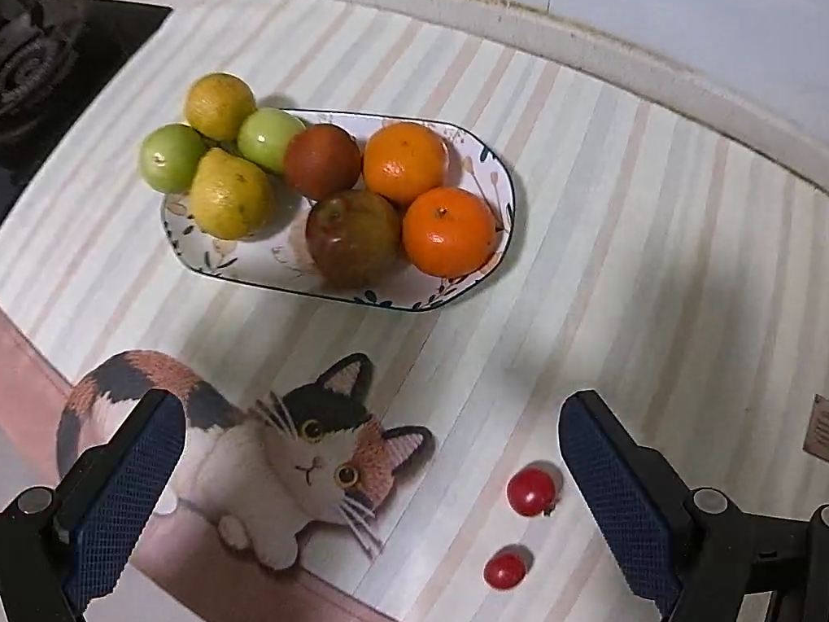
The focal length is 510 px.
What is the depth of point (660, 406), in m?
0.295
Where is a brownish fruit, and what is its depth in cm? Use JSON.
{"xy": [353, 230], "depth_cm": 31.1}
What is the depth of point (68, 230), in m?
0.425
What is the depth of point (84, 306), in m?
0.388
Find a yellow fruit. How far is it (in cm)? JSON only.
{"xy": [231, 198], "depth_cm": 33.6}
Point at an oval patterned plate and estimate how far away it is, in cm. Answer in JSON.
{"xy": [267, 260], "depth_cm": 36.9}
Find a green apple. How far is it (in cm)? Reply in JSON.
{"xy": [267, 131], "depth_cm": 36.3}
